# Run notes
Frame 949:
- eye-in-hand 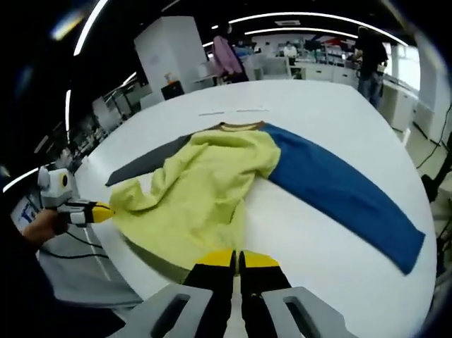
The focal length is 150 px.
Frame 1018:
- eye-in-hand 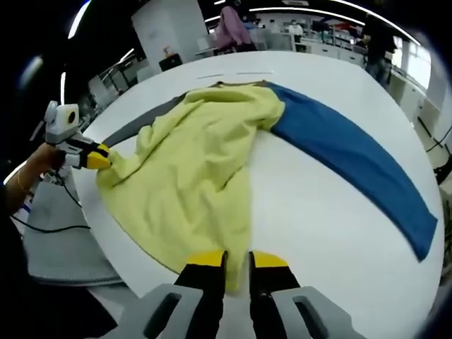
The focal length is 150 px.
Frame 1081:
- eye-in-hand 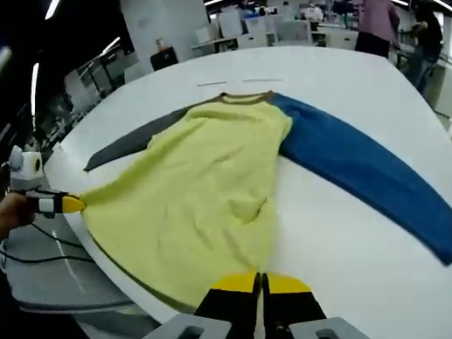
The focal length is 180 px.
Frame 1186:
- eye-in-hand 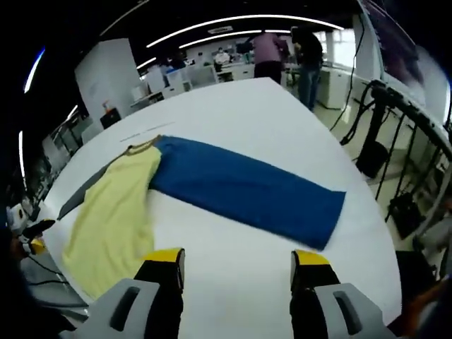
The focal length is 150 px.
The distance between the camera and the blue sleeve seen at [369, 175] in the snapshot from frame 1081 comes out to 18.3 cm.
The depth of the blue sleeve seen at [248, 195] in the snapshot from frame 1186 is 19.7 cm.
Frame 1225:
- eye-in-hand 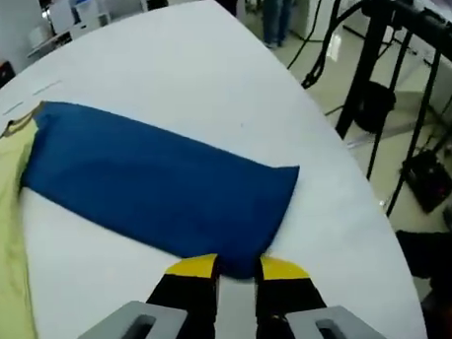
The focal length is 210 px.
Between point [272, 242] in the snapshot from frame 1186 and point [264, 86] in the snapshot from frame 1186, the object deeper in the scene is point [264, 86] in the snapshot from frame 1186.
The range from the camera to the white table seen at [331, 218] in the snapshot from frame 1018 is 12.0 cm.
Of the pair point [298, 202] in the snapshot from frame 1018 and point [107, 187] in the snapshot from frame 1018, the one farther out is point [107, 187] in the snapshot from frame 1018.
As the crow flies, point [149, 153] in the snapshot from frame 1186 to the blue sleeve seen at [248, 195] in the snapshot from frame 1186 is 27.3 cm.
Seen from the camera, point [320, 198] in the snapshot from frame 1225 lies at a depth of 15.0 cm.
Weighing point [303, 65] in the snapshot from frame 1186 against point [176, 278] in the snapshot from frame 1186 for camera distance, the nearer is point [176, 278] in the snapshot from frame 1186.
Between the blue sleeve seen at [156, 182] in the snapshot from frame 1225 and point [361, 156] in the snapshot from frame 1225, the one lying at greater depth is point [361, 156] in the snapshot from frame 1225.
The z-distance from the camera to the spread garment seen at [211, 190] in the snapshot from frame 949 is 25.1 cm.
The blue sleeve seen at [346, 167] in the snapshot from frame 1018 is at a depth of 14.1 cm.
